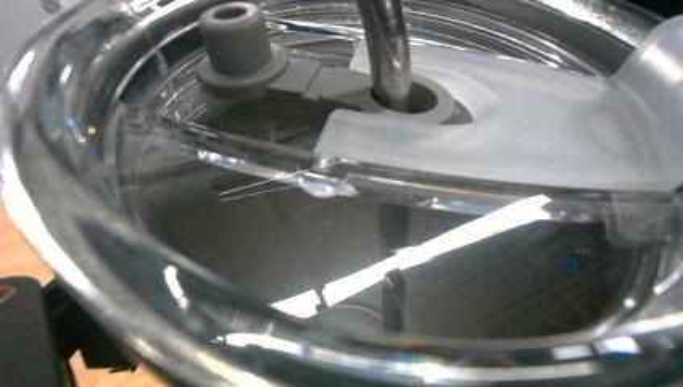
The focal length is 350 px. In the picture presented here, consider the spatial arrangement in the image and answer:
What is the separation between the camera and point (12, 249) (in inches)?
13.30

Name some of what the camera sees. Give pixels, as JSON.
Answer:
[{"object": "straw", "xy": [387, 39]}, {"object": "grey stopper", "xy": [234, 39]}]
